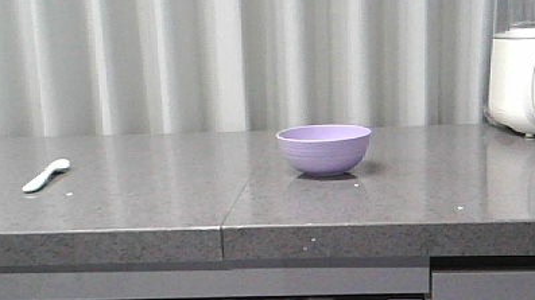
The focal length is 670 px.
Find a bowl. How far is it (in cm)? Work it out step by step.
Pixel: (322, 150)
Edge pixels: (282, 151), (365, 151)
Apparent size = 365 - 282 = 83 px
Actual size: about 11.5 cm
Distance from the camera = focal length * actual size / apparent size = 670 * 11.5 / 83 = 92.8 cm
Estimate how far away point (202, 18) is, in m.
1.352
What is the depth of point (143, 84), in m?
1.398
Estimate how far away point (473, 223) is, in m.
0.723
